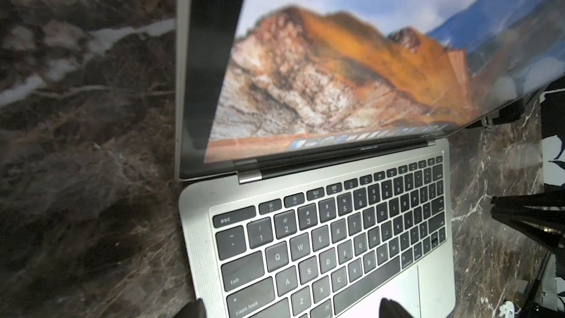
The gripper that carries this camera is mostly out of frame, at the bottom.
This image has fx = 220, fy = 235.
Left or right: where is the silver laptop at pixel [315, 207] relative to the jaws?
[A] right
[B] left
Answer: A
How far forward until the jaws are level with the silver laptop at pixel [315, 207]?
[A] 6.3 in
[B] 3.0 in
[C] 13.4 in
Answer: B
